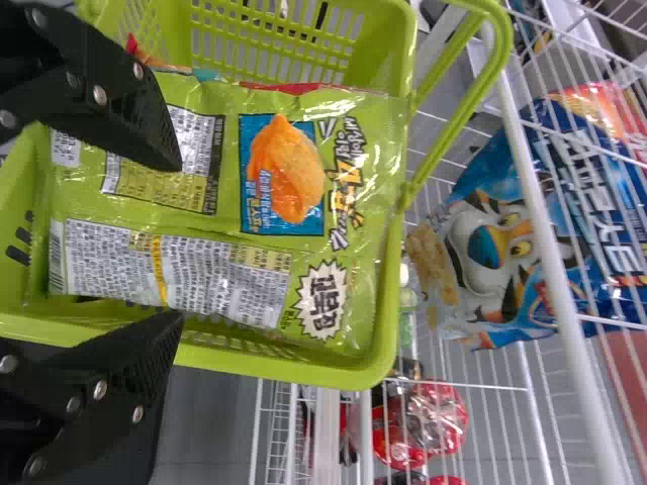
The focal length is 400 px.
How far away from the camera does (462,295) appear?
478 mm

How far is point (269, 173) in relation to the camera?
0.263 metres

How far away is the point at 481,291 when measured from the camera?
1.508 ft

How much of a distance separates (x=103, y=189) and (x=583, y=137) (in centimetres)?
44.9

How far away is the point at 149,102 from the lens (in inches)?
5.21

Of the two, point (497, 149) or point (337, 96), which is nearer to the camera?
point (337, 96)

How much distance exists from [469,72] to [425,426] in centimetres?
199.2

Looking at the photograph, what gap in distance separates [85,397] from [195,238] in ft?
0.518

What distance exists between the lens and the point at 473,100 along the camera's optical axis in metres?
0.234

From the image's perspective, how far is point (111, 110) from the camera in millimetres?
114

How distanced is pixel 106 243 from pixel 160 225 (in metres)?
0.036

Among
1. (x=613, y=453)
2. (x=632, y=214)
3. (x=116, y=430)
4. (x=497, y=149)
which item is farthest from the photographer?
(x=497, y=149)

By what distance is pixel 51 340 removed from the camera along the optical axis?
0.803 ft

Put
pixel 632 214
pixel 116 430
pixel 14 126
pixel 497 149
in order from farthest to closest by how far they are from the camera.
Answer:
pixel 497 149 → pixel 632 214 → pixel 116 430 → pixel 14 126

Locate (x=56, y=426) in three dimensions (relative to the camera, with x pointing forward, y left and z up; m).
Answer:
(0.107, 0.074, -0.051)

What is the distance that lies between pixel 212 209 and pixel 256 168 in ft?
0.131

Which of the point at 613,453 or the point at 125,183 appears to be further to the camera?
the point at 125,183

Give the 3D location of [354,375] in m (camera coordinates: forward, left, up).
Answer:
(0.266, -0.018, -0.091)

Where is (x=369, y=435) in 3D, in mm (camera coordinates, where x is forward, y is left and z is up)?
(437, -46, -217)

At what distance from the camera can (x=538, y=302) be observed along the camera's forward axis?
41.2 centimetres

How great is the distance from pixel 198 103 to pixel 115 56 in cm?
16.5

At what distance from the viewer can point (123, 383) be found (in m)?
0.129

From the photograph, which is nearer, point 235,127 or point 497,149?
point 235,127
